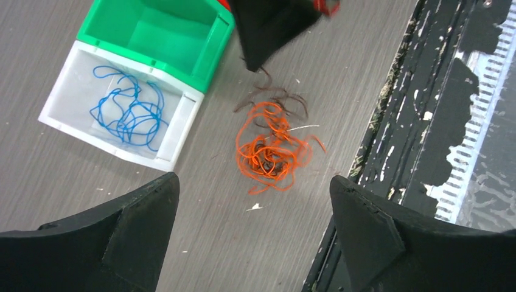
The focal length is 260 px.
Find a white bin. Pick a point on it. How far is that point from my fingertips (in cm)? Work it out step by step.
Where the fingertips would meet: at (253, 179), depth ≈ 14.9 cm
White bin: at (80, 89), depth ≈ 37.2 cm
Ahead = object depth − fingertip depth = 37.2 − 14.9 = 22.3 cm
Right of the fingertips ≈ -25.2 cm
Down from the fingertips ≈ -10.1 cm
Total distance = √(ahead² + right² + down²) = √(22.3² + (-25.2)² + (-10.1)²) = 35.1 cm
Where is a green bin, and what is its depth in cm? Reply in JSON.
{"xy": [169, 33], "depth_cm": 42.0}
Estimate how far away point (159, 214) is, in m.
0.12
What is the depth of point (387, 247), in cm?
8.2
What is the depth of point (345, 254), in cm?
12.1
